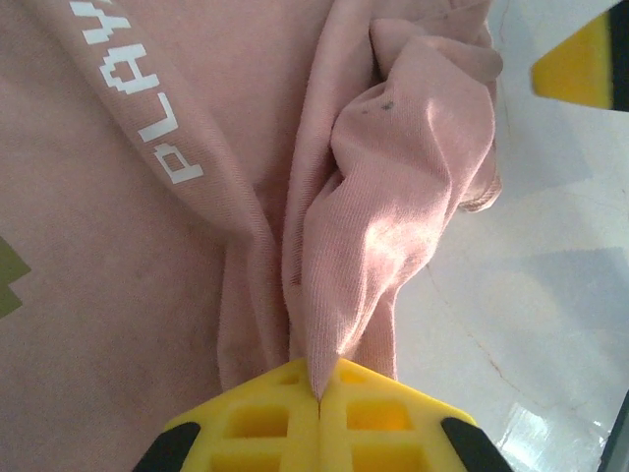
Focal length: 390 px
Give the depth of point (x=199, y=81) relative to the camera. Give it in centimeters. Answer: 14.8
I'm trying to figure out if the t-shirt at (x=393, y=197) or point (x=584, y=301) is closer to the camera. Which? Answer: t-shirt at (x=393, y=197)
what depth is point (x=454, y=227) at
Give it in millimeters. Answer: 213
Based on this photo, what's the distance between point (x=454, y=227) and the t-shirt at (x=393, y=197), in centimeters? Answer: 12.4
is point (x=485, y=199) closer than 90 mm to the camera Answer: nope
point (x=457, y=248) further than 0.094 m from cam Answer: yep
